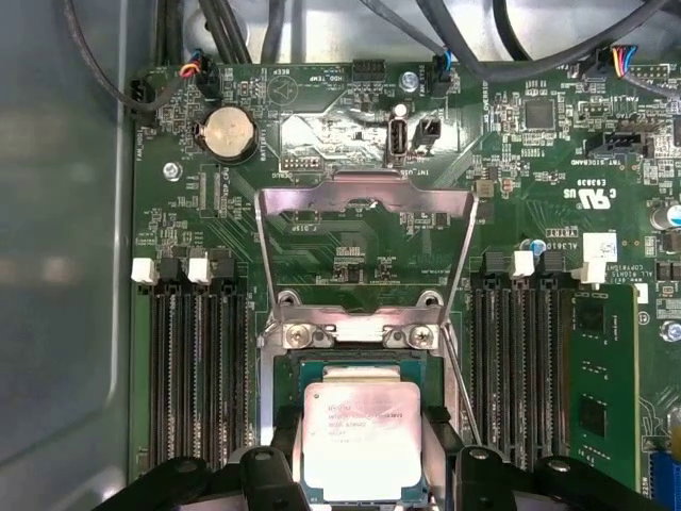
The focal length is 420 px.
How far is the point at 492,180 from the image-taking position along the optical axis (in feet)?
0.535

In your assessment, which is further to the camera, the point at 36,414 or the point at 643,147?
the point at 643,147

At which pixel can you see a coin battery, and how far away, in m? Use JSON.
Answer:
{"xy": [226, 132], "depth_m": 0.163}

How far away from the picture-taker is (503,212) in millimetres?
165

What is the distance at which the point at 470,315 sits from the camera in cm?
16.2

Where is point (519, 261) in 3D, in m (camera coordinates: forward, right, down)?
(0.145, 0.063, 0.000)

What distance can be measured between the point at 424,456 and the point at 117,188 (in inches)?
5.97

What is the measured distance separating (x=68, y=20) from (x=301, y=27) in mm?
92

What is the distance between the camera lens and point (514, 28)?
0.594 ft

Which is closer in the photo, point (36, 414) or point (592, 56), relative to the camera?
point (36, 414)

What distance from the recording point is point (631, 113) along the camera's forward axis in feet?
0.542

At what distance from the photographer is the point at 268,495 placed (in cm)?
8.9

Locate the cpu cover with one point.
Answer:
(366, 194)

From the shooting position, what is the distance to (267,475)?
0.099m

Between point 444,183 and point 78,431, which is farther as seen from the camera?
point 444,183

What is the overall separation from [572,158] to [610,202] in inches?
0.89

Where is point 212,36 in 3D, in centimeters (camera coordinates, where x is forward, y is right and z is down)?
(18.3, -5.5, -9.8)

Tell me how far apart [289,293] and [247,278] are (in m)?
0.018

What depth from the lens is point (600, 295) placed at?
5.52 inches
